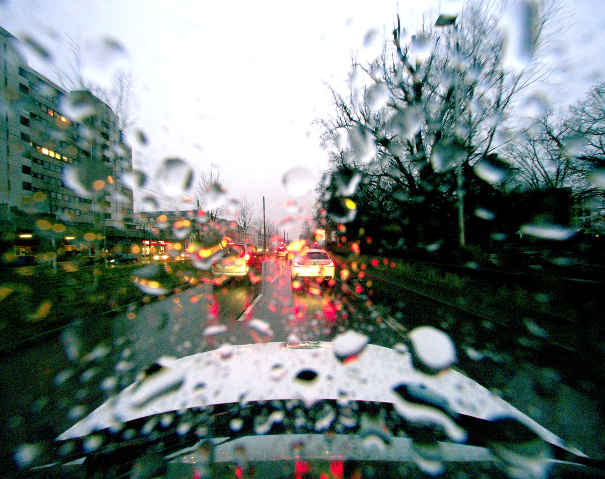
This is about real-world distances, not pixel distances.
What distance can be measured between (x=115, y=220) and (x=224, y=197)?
57682 mm

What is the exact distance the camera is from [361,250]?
24.7m

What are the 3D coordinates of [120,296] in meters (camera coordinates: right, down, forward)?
(-5.33, 1.66, 7.17)

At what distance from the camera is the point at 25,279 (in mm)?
13247

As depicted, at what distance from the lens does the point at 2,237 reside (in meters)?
36.9

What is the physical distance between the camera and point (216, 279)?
10433 millimetres

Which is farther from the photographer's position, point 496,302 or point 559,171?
point 559,171

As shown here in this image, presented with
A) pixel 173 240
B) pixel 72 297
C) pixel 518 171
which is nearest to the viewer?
pixel 72 297

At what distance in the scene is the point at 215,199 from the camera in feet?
56.5

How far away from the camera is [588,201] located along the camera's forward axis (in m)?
7.09

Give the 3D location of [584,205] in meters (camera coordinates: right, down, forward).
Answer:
(7.80, -0.93, 7.13)

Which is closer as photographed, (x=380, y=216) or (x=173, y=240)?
(x=380, y=216)

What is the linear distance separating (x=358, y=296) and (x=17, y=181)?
6075 centimetres

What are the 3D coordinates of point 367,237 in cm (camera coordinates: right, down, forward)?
(552, -18, 2160)

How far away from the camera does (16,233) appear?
36716 mm

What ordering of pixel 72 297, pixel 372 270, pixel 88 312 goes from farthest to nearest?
1. pixel 372 270
2. pixel 72 297
3. pixel 88 312

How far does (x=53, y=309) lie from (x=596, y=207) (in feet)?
46.1

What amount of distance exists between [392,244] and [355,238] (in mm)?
11178

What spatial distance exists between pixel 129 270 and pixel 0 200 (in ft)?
139

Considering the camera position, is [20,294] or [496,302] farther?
[20,294]

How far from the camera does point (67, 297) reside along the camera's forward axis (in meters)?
7.21

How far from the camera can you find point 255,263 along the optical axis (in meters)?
10.6

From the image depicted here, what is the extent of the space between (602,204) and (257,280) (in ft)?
35.0
